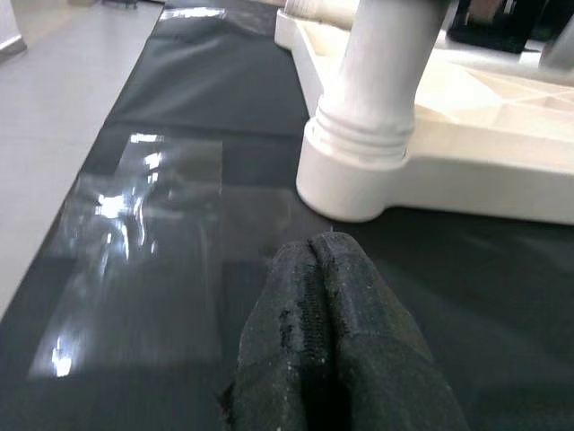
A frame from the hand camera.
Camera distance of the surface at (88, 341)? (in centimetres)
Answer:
approx. 12.1 cm
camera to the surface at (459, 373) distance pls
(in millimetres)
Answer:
approx. 142 mm
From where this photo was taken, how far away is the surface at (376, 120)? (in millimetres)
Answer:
approx. 162 mm
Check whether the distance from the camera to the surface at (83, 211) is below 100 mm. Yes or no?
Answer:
no
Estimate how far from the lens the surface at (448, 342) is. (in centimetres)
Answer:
approx. 15.3 cm
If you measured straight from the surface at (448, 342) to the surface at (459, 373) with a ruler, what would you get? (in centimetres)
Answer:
approx. 1.4 cm
